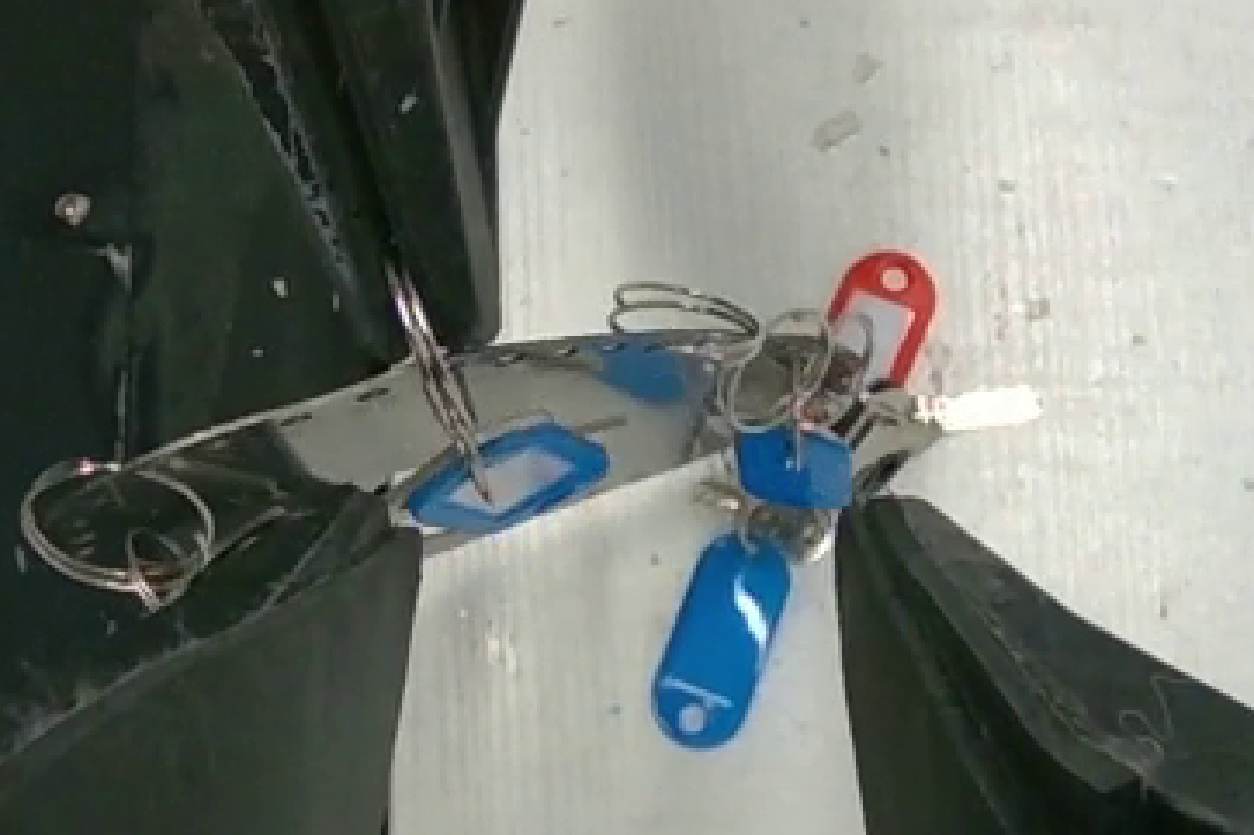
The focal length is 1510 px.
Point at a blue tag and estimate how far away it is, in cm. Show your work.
Position in the image: (736, 601)
Endpoints: (682, 744), (758, 543)
Span in the image = sqrt((758 - 682)^2 + (744 - 543)^2) = 215 px
True span: about 4.8 cm
Distance = focal length * true span / span in the image = 1510 * 4.8 / 215 = 33.7 cm
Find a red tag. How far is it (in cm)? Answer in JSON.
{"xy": [888, 292], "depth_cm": 35.0}
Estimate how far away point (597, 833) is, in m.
0.334
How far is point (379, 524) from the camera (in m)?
0.133
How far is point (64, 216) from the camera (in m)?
0.372
